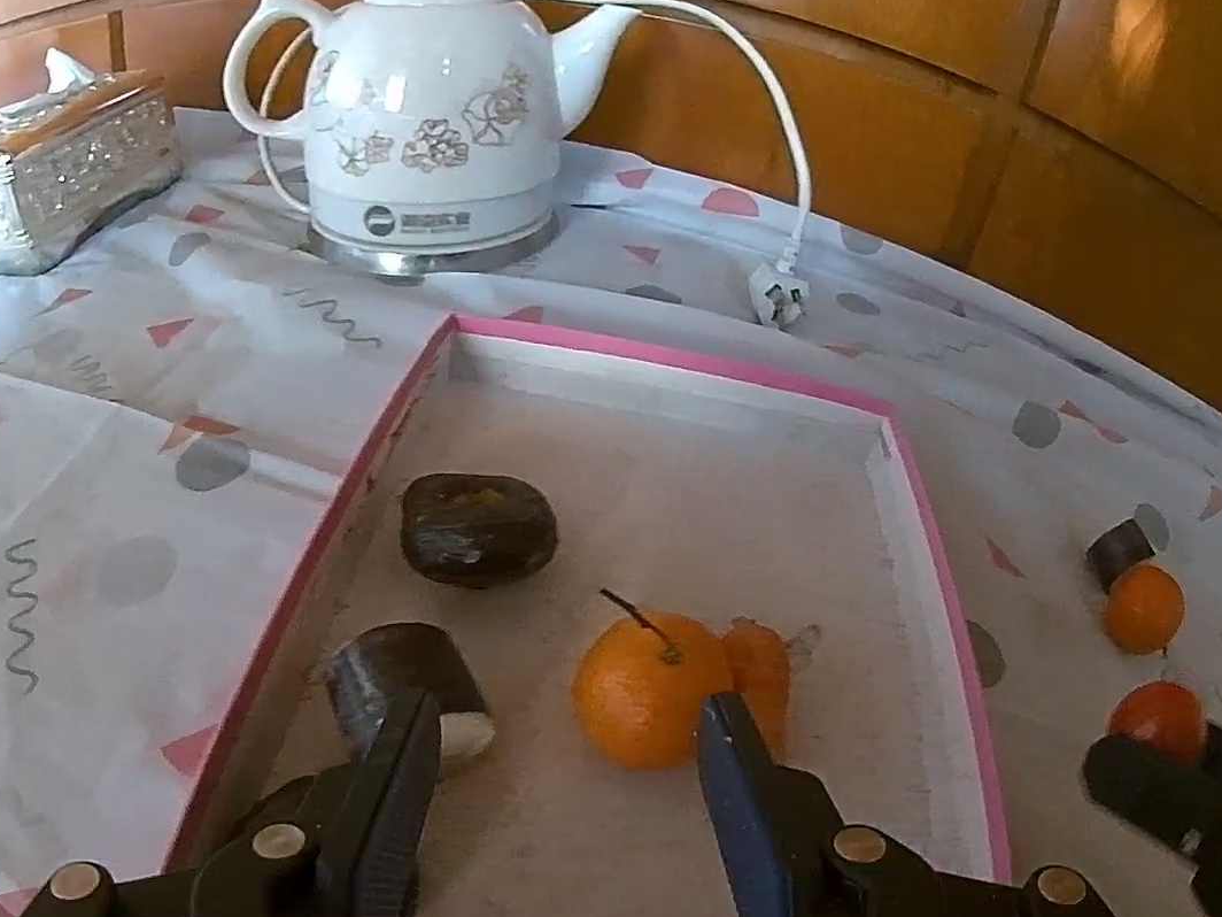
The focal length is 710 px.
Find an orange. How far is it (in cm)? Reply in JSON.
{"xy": [643, 680], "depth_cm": 15.9}
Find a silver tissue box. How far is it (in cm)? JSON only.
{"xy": [83, 151], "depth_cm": 34.1}
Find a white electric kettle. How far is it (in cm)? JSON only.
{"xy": [440, 94], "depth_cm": 29.4}
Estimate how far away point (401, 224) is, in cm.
33.9
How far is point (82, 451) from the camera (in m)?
0.239
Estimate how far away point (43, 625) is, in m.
0.182
